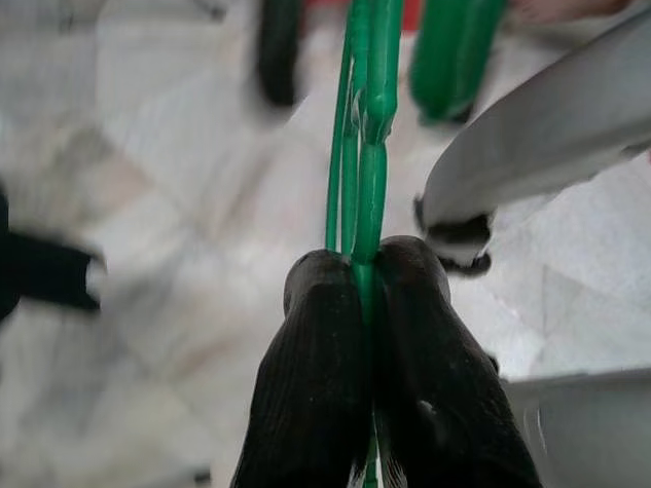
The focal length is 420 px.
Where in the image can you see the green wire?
(367, 152)

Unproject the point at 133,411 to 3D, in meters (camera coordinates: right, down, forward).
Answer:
(-0.401, 0.350, 0.874)

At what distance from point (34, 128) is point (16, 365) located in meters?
0.56

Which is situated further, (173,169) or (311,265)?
(173,169)

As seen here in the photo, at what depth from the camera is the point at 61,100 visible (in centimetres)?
102.8

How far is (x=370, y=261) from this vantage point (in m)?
0.09

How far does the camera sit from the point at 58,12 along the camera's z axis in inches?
42.64

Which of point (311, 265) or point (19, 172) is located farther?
point (19, 172)

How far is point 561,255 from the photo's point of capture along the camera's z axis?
834mm

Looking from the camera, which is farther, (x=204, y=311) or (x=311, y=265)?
(x=204, y=311)

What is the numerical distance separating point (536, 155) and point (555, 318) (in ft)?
2.11

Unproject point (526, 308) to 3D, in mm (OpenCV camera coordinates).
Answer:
(393, 127, 813)

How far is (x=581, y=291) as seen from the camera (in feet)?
2.69

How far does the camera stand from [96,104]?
1.01 metres

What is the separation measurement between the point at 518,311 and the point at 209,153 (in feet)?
2.44

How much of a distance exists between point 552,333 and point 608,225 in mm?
255

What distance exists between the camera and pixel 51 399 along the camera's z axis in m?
0.90

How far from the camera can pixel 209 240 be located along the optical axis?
919mm
